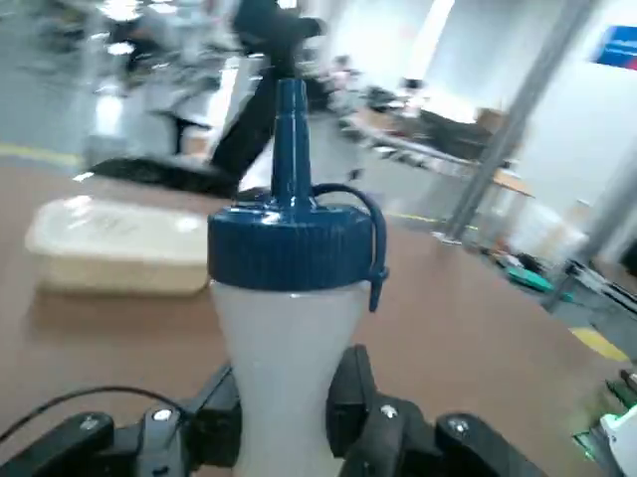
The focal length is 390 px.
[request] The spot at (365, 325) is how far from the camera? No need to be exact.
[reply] about 0.6 m
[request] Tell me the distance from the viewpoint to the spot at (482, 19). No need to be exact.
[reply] about 4.7 m
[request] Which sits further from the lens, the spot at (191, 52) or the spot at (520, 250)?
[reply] the spot at (191, 52)
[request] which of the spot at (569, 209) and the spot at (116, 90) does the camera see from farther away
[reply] the spot at (116, 90)
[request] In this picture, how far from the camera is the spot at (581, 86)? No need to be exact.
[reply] about 3.3 m
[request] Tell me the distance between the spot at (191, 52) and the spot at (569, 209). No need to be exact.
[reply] about 4.3 m
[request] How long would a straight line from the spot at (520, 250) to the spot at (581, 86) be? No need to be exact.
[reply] about 1.5 m
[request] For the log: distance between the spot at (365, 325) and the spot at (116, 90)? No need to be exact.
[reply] about 4.6 m
